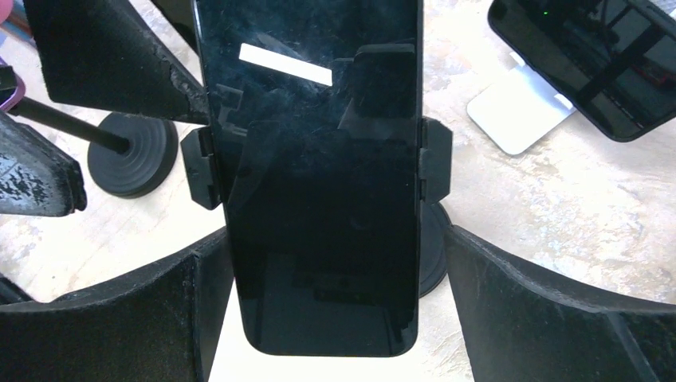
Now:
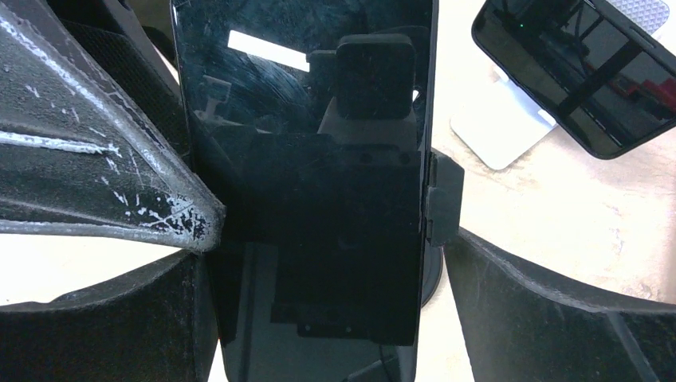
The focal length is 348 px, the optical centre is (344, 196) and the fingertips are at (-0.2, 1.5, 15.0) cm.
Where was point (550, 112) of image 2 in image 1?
[568, 96]
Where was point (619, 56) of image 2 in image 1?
[642, 39]
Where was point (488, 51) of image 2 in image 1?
[507, 39]
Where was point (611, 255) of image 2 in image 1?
[629, 240]
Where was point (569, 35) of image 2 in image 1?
[597, 22]
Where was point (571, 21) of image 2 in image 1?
[599, 8]
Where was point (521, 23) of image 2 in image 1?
[546, 11]
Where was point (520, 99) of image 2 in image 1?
[534, 84]
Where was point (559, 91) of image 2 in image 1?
[581, 77]
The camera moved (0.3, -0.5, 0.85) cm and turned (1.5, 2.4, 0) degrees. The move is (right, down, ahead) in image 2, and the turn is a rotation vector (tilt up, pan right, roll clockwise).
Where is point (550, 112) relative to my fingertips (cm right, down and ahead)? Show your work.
In image 1: (568, 96)
Lens distortion: small
Without the rotation = (568, 96) rotated by (-1.5, -2.4, 0) degrees = (546, 108)
Shift in x = 546 - 550 = -4 px, too small to triangulate
Estimated depth ≈ 26.7 cm
Right of the camera ≈ 16.0 cm
Down from the camera ≈ -6.6 cm
Offset = (right, down, depth) - fingertips = (16.0, -6.6, 26.7) - (-0.2, 1.5, 15.0) = (16.2, -8.1, 11.7) cm
If I closed now, would that point be between the fingertips? no
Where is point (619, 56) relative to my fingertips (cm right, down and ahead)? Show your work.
In image 1: (642, 39)
Lens distortion: small
Without the rotation = (642, 39) rotated by (-1.5, -2.4, 0) degrees = (615, 55)
Shift in x = 615 - 619 = -4 px, too small to triangulate
Estimated depth ≈ 21.5 cm
Right of the camera ≈ 17.3 cm
Down from the camera ≈ -8.9 cm
Offset = (right, down, depth) - fingertips = (17.3, -8.9, 21.5) - (-0.2, 1.5, 15.0) = (17.5, -10.4, 6.5) cm
If I closed now, would that point be between the fingertips? no
